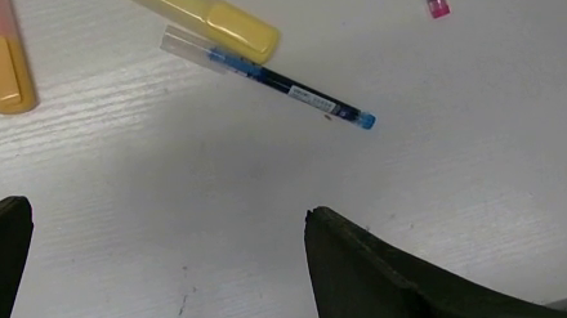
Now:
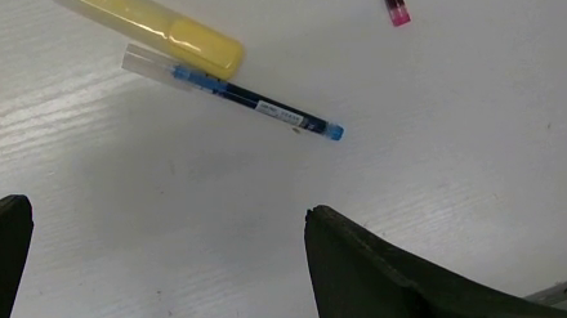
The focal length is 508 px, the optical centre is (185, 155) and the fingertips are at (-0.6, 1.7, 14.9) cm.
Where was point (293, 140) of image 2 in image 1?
[325, 128]
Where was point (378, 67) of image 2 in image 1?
[414, 58]
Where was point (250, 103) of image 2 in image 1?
[283, 88]
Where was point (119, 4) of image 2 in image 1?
out of view
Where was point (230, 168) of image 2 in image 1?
[260, 151]
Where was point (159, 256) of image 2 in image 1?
[186, 233]
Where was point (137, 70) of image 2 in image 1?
[174, 51]
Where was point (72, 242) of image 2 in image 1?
[105, 213]
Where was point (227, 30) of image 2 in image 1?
[264, 16]
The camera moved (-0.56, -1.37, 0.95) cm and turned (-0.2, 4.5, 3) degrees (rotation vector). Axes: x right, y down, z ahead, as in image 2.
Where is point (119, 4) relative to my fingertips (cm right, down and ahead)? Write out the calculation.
Match in image 1: out of view, so can't triangulate
Depth ≈ 28.6 cm
Right of the camera = (x - centre x) × depth / focal length = (119 - 185) × 28.6 / 508 = -3.7 cm
Down from the camera = (y - centre y) × depth / focal length = (4 - 155) × 28.6 / 508 = -8.5 cm
From the fingertips = (right, down, depth) - fingertips = (-3.7, -8.5, 28.6) - (-0.6, 1.7, 14.9) = (-3.1, -10.2, 13.7) cm
Would closing now pinch that exact spot? no
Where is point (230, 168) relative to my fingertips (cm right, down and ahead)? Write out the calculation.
Match in image 1: (260, 151)
Lens distortion: small
Corrected for the turn = (260, 151) rotated by (0.2, -4.5, -3) degrees = (219, 146)
Shift in y = 146 - 168 = -22 px
Pixels from centre = 146 - 155 = -9 px
Depth = (focal length × move down - pixels from centre × move ahead) / shift = (508 × (-1.37) - (-9) × 0.95) / (-22) = (-695.96 - (-8.55)) / (-22) = -687.41 / (-22) = 31.2 cm
Right of the camera = (x - centre x) × depth / focal length = (230 - 185) × 31.2 / 508 = 2.8 cm
Down from the camera = (y - centre y) × depth / focal length = (168 - 155) × 31.2 / 508 = 0.8 cm
From the fingertips = (right, down, depth) - fingertips = (2.8, 0.8, 31.2) - (-0.6, 1.7, 14.9) = (3.4, -0.9, 16.3) cm
Would closing now pinch that exact spot? no
